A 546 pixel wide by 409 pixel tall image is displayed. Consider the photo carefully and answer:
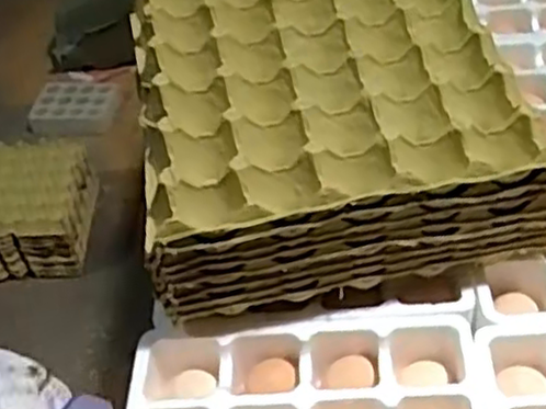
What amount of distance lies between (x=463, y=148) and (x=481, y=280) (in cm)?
12.9

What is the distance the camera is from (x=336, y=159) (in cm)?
53.3

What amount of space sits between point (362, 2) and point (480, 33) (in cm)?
12.6

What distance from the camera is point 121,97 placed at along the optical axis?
2067 mm

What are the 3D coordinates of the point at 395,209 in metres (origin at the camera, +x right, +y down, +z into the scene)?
(0.082, 0.004, 0.516)

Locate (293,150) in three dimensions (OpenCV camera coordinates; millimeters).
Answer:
(14, -37, 543)

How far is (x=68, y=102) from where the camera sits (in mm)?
2087

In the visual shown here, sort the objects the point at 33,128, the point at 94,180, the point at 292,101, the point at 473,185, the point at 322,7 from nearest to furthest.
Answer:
the point at 473,185 < the point at 292,101 < the point at 322,7 < the point at 94,180 < the point at 33,128

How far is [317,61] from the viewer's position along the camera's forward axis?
2.022ft

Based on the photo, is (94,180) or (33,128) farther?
(33,128)

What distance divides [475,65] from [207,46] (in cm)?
21.2

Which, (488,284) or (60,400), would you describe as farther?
(488,284)

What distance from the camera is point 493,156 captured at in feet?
1.755

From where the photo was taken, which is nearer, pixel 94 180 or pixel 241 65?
pixel 241 65

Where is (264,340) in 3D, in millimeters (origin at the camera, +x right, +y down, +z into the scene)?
(-6, 101, 578)

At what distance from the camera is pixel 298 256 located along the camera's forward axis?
53.3cm

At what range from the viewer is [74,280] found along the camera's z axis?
5.886 feet

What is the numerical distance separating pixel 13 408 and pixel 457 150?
346 mm

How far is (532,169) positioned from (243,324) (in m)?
0.237

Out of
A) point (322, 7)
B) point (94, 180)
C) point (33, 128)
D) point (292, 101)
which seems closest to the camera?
point (292, 101)

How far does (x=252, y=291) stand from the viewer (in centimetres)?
55.1

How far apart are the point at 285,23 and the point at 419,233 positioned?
0.217 meters

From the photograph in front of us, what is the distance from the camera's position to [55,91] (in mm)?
2093
